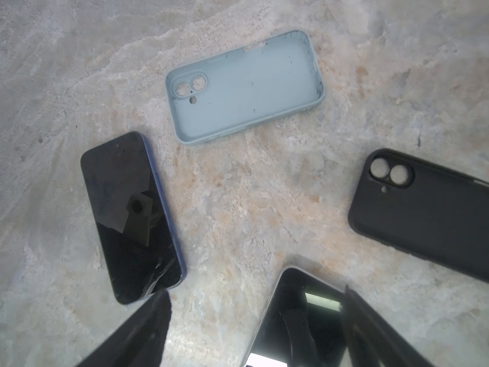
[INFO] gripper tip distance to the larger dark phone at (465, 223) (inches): 7.7
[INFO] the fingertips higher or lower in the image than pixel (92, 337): higher
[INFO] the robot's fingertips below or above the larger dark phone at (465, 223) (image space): below
